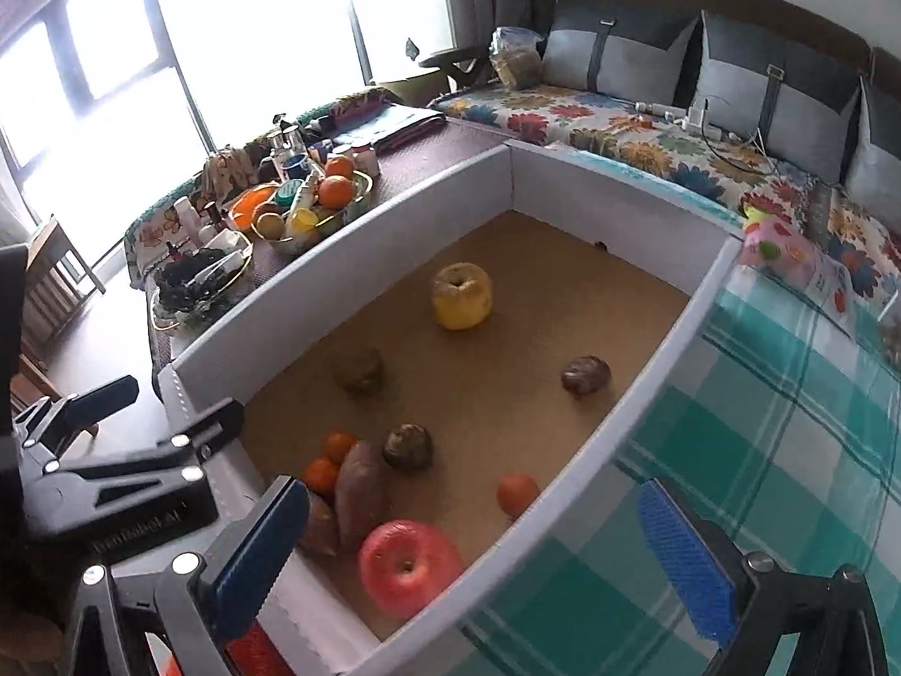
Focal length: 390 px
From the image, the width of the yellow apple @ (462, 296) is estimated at 5.6 centimeters.
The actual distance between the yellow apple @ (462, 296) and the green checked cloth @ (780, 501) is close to 34.2 centimeters.
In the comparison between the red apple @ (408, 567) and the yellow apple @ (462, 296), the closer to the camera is the red apple.
